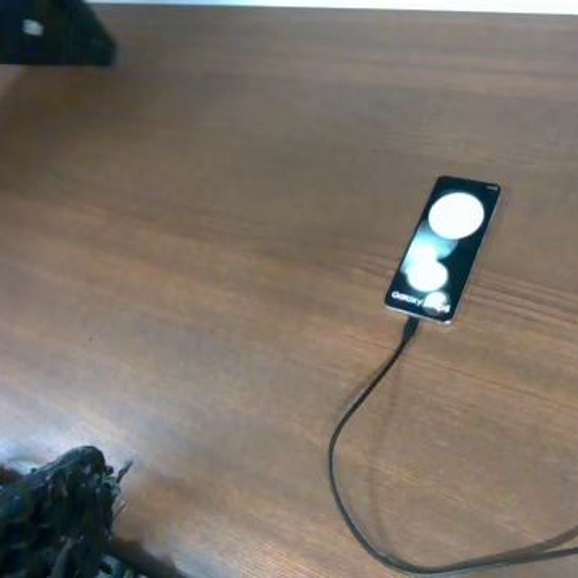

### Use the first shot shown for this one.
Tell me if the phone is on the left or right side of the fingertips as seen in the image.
right

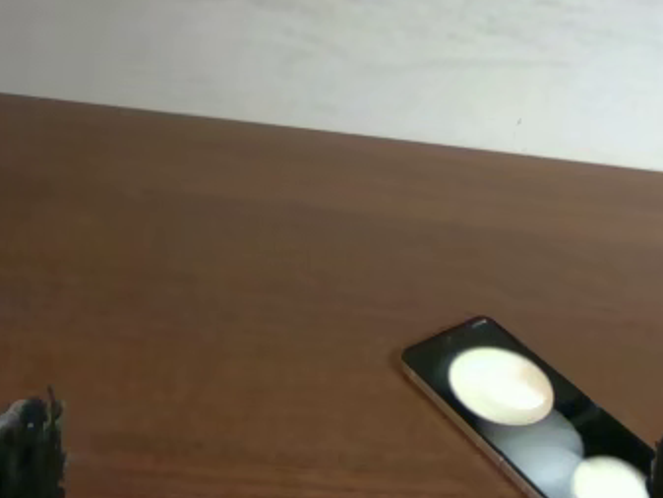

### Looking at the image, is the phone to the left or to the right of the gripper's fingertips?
right

